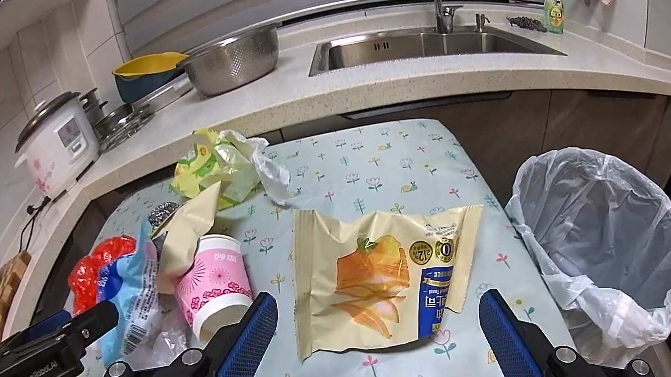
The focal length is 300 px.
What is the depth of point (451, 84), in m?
0.42
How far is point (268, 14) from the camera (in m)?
0.76
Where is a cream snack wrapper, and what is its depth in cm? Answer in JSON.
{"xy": [377, 279], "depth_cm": 18.5}
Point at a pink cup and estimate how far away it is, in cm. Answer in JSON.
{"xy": [214, 294], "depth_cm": 19.6}
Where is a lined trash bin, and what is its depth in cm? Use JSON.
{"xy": [604, 236], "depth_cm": 35.2}
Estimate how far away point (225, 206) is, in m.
0.35
